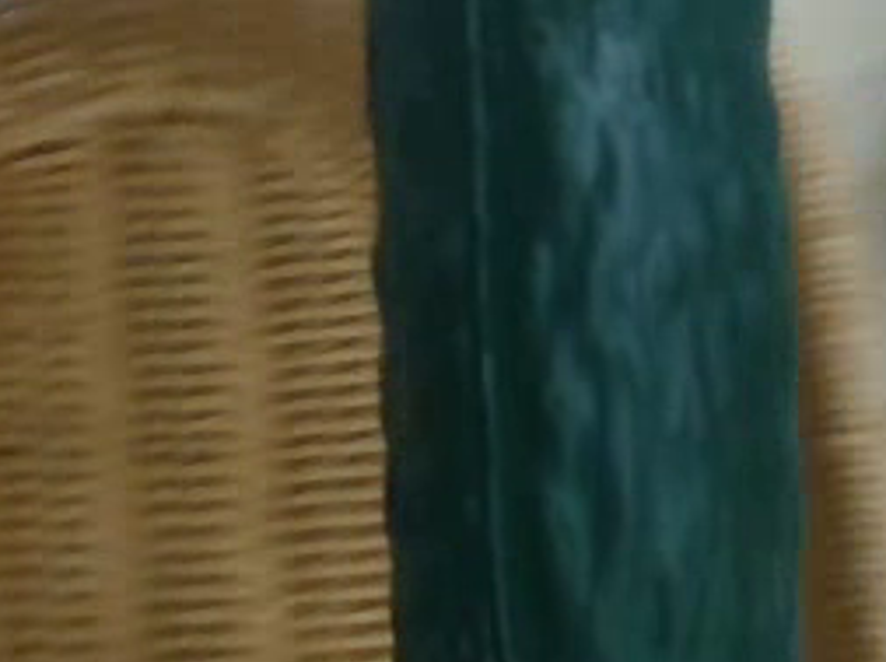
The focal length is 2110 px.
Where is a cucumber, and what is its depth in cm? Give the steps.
Pixel: (583, 467)
Endpoints: (394, 539), (803, 521)
Size in pixels = sqrt((803 - 394)**2 + (539 - 521)**2) = 409 px
Physical size ~ 2.9 cm
Distance from the camera = focal length * physical size / size in pixels = 2110 * 2.9 / 409 = 15.0 cm
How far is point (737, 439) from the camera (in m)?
0.146
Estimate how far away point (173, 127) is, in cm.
45.1
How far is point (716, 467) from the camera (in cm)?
14.5
